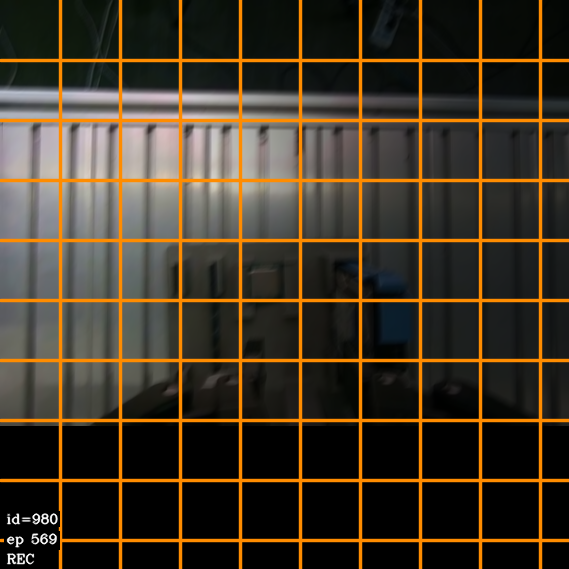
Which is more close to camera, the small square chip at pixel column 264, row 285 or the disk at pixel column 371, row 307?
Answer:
The disk, by the look of it.
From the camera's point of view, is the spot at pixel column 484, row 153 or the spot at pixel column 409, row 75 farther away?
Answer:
The spot at pixel column 409, row 75 is further away.
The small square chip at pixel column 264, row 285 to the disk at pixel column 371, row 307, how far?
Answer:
Roughly 15.4 cm in a straight line.
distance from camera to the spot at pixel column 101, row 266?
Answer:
Maybe 36.5 cm.
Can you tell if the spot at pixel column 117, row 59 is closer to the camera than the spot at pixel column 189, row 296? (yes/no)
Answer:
No.
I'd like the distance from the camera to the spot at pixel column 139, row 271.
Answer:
I'd say 36.7 cm.
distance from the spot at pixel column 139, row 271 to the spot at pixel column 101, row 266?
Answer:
About 3.9 cm apart.
